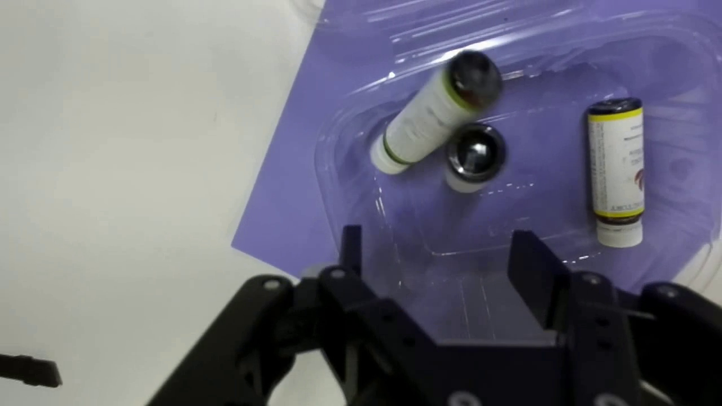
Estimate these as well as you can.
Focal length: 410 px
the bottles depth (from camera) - 21.2cm
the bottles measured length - 8.2cm
